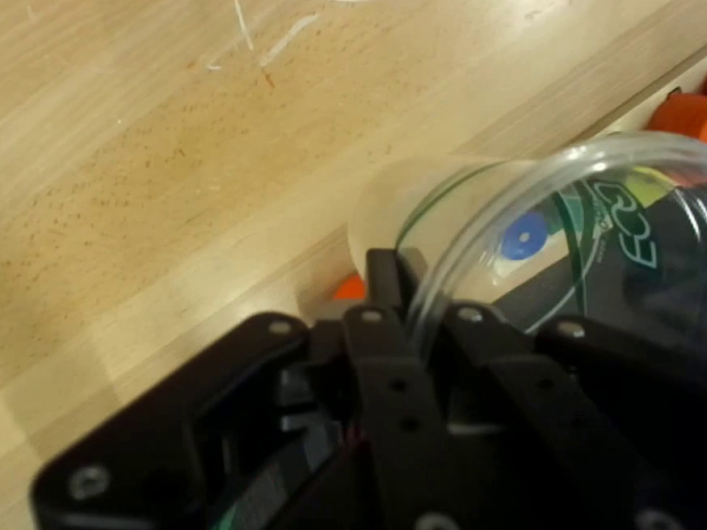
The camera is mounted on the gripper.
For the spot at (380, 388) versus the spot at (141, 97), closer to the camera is the spot at (380, 388).
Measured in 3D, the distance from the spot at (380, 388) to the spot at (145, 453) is 4 centimeters.
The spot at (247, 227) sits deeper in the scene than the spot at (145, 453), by 28 centimeters.
